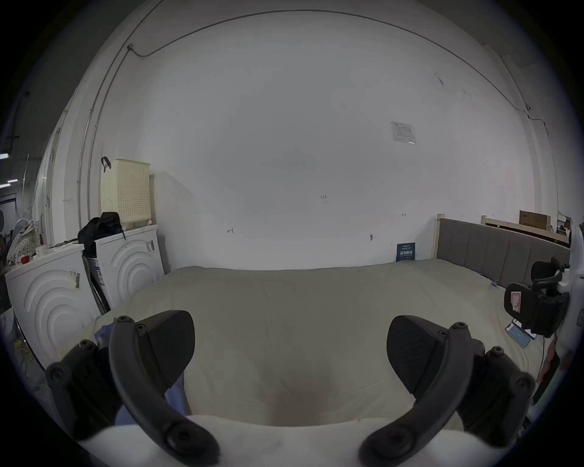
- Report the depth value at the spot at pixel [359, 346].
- around 41.4 centimetres
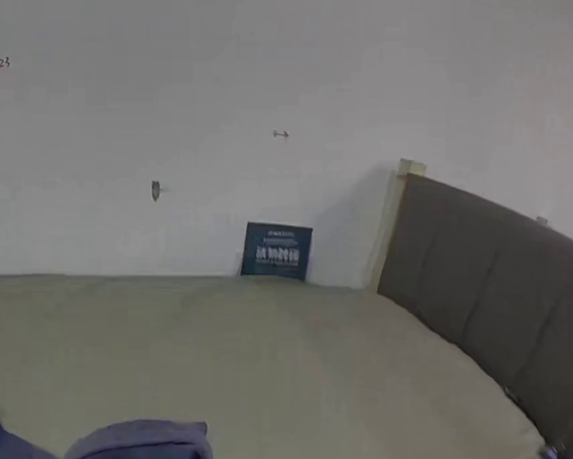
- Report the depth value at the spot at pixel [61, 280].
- around 66.3 centimetres
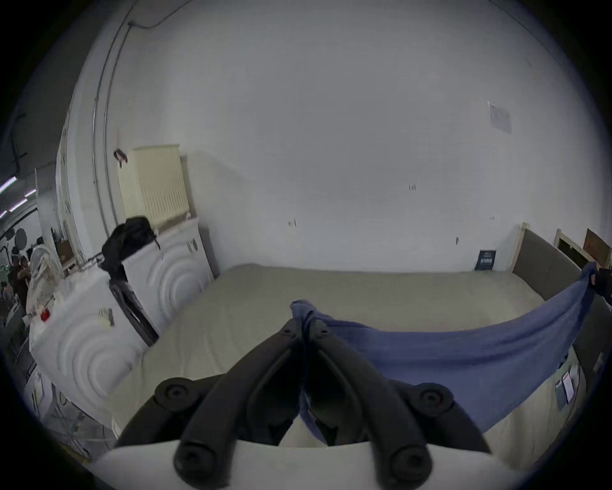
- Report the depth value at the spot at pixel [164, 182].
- around 79.2 centimetres
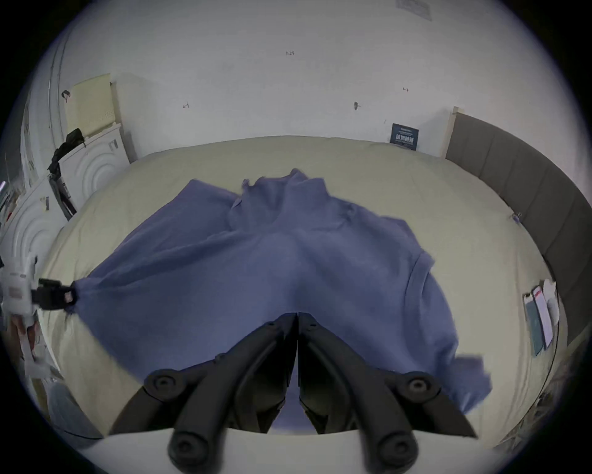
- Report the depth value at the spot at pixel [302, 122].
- around 78.8 centimetres
